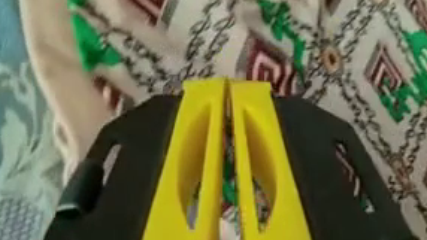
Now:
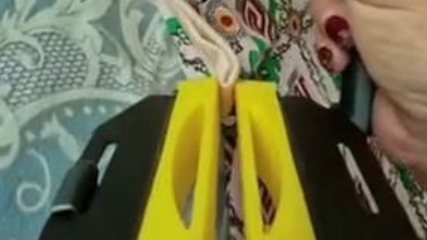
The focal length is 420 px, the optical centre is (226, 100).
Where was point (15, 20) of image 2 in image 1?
out of view
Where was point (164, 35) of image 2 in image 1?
hidden
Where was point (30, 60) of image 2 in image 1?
out of view
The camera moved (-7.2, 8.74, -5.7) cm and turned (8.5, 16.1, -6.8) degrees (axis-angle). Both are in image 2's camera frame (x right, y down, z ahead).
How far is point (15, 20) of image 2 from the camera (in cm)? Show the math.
Match in image 1: out of view, so can't triangulate
Depth by eye ≈ 17.8 cm
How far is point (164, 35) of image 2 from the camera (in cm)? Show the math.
Match in image 1: hidden, so can't triangulate
Depth by eye ≈ 24.8 cm
